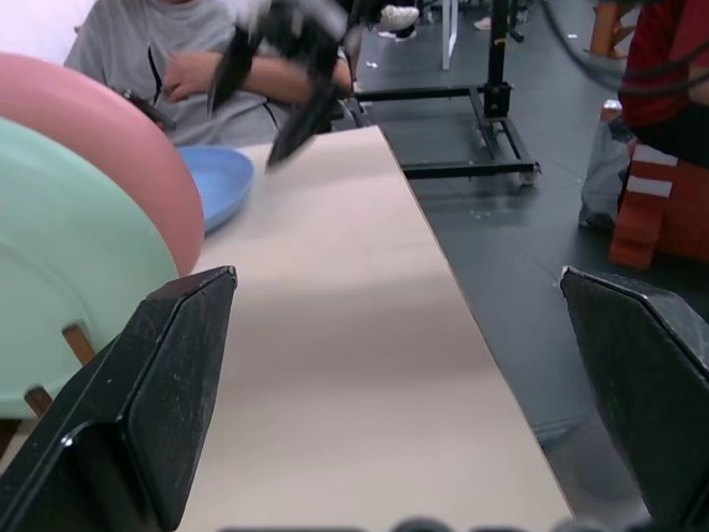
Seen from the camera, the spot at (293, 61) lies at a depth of 31.0 cm.
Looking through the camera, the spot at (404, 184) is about 52.7 cm away.
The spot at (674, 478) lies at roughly 6.8 cm from the camera.
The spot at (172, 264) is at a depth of 26.3 cm.
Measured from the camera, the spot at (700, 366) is 6.3 cm away.
